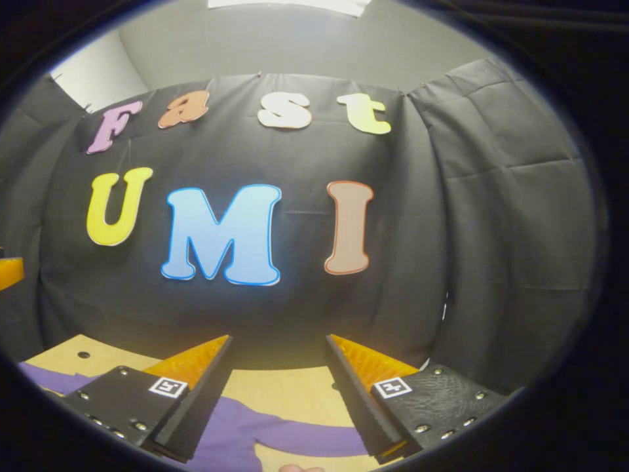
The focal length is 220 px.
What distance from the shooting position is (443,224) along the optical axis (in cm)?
70.3

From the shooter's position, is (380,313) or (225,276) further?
(380,313)

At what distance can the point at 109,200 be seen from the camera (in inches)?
18.42

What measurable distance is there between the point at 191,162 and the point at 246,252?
1.340ft

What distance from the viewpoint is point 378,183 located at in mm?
732

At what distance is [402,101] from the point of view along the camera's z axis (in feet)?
2.80

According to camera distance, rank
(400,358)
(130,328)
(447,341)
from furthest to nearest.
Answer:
(400,358) > (447,341) > (130,328)

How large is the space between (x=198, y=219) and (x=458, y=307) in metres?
0.90

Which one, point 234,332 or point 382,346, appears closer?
point 234,332

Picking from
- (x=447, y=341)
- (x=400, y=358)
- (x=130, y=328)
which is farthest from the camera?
(x=400, y=358)

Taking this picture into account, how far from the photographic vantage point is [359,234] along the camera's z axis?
0.66 m

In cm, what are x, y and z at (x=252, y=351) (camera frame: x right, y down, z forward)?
(-18.1, 40.9, 54.6)

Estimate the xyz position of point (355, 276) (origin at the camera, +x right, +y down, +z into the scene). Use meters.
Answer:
(0.133, 0.147, 0.654)

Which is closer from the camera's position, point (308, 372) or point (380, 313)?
point (308, 372)

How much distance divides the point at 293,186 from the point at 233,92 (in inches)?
25.43

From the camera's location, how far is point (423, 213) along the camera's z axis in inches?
27.96

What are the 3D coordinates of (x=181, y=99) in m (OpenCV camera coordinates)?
(-0.555, -0.711, 0.608)

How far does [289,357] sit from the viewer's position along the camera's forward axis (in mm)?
577

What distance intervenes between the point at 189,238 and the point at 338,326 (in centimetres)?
56.0

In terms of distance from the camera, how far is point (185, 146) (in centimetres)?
59.4

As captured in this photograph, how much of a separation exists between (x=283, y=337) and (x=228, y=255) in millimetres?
328

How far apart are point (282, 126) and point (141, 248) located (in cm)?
69.7

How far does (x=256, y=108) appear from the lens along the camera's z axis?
70.1 centimetres
